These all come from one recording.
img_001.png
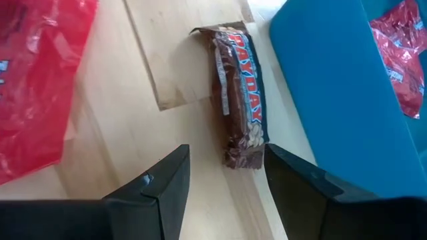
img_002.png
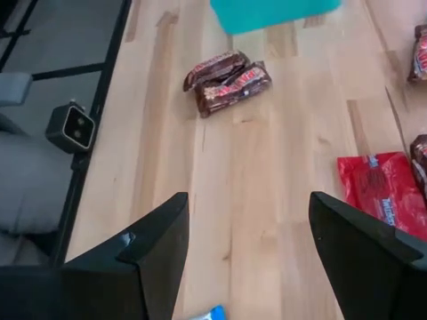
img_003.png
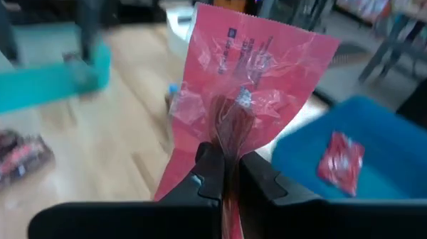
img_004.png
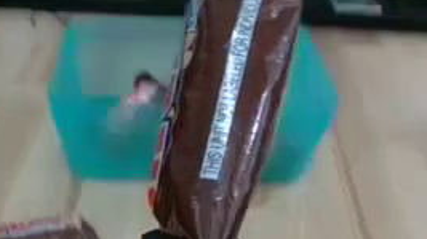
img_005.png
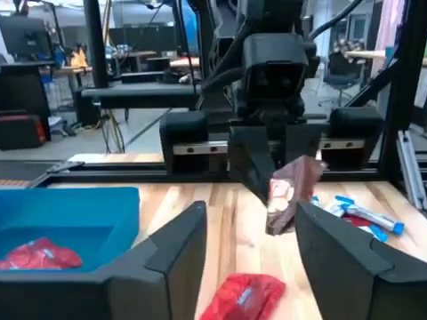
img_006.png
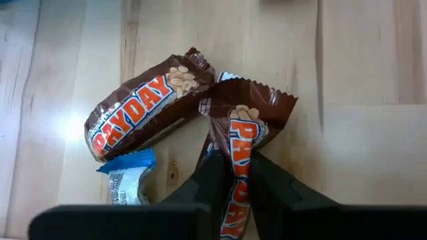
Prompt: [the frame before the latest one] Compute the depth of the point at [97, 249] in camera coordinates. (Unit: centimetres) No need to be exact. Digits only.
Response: 43

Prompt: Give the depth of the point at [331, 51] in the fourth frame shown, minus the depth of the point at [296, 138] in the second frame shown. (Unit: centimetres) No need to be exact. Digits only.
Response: 23

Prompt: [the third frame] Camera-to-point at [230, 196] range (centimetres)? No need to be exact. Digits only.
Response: 9

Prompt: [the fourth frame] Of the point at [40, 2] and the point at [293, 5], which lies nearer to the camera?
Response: point at [293, 5]

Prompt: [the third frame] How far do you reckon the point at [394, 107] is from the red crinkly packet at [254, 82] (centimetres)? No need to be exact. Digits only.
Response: 297

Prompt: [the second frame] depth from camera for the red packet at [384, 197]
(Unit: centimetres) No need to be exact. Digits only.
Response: 25

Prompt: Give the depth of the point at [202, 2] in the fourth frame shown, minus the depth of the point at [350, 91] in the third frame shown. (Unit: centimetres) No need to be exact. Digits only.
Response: -238

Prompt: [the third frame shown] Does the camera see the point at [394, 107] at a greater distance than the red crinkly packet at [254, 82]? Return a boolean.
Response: True

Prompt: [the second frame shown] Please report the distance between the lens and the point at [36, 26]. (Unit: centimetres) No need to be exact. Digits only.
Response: 243

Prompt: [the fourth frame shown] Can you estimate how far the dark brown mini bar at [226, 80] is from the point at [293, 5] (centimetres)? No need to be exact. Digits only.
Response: 2

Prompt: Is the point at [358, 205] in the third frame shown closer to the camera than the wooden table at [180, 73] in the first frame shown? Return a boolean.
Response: True

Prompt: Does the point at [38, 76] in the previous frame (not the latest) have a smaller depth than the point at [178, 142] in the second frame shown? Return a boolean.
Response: False

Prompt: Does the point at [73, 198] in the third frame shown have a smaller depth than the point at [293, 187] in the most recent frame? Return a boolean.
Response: False

